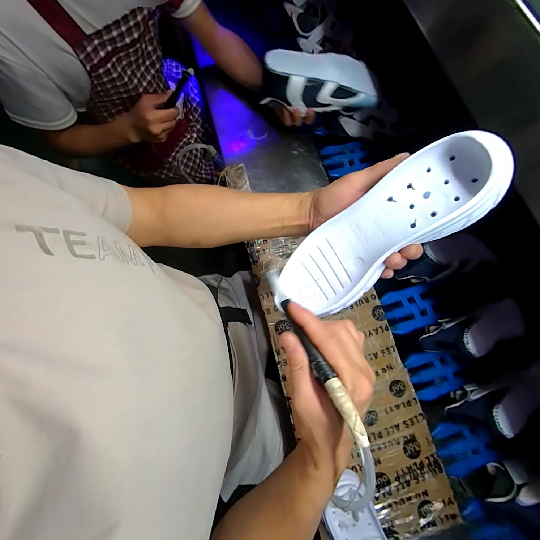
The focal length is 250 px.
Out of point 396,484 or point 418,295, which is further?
point 418,295

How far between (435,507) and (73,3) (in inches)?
43.86

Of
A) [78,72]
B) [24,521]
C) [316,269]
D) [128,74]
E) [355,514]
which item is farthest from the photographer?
[128,74]

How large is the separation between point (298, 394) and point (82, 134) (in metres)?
0.748

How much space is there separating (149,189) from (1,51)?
1.273 ft

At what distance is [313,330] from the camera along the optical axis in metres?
0.219

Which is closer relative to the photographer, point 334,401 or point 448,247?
point 334,401

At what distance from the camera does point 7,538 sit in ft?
0.370

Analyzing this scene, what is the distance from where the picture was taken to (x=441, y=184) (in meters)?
0.240

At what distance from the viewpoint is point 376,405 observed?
47.9 centimetres

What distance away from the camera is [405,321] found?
0.557 metres

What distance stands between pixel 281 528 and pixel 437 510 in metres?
0.409

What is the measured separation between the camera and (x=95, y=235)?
0.203 meters

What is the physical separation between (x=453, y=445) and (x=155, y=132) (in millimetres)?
882

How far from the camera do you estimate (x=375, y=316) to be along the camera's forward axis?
523 millimetres

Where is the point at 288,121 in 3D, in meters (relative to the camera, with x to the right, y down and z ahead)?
(0.044, -0.357, 0.590)

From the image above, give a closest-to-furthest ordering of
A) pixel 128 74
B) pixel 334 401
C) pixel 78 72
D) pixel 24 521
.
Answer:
pixel 24 521 < pixel 334 401 < pixel 78 72 < pixel 128 74

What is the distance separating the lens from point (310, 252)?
320 mm

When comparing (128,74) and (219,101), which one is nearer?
(128,74)

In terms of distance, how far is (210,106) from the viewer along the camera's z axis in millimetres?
715

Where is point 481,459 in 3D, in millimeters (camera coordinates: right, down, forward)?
(426, 382, 494)

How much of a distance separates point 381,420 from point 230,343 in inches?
13.21

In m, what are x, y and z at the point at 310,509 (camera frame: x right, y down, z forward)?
(0.036, 0.215, 0.221)
